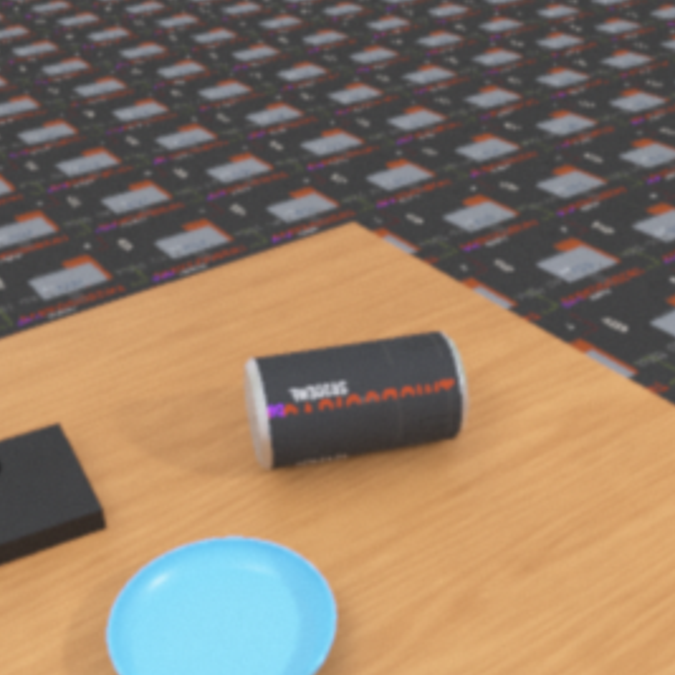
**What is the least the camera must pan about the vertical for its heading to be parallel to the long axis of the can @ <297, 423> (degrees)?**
77

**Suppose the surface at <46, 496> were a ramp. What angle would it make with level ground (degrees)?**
0

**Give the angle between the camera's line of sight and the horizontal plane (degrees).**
32

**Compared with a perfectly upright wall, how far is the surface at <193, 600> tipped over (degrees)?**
90

